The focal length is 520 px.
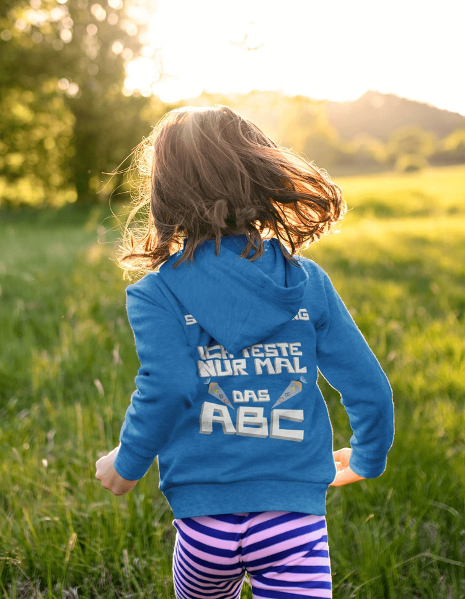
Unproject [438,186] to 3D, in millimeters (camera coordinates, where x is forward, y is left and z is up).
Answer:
(21141, -8306, 4560)

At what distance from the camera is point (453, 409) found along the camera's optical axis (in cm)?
279

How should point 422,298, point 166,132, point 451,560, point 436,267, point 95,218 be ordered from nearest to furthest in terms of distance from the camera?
point 166,132, point 451,560, point 422,298, point 436,267, point 95,218

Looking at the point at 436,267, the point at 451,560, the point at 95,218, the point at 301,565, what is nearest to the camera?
the point at 301,565

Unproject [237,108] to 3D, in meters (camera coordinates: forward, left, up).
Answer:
(21.56, -0.19, 7.90)

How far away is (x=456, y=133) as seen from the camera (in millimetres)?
69750

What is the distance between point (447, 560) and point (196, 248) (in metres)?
1.50

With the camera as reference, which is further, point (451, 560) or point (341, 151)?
point (341, 151)

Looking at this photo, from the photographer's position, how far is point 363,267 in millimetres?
6457

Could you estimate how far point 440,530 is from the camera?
208 cm

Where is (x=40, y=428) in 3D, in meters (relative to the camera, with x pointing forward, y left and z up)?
(2.70, 0.99, -0.67)

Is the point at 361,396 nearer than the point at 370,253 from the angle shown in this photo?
Yes

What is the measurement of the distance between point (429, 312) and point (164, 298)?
3.85 m

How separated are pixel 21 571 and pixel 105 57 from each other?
20947 millimetres

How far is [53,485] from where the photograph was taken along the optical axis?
2133 mm

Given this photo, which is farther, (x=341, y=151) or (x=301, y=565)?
(x=341, y=151)

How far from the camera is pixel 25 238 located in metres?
11.5

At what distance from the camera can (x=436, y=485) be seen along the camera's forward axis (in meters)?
2.26

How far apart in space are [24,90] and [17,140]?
2.48m

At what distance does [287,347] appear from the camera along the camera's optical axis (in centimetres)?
124

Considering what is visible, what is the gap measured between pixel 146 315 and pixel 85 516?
3.99 ft

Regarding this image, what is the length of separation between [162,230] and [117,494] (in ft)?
2.27

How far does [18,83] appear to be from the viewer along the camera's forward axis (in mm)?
19891
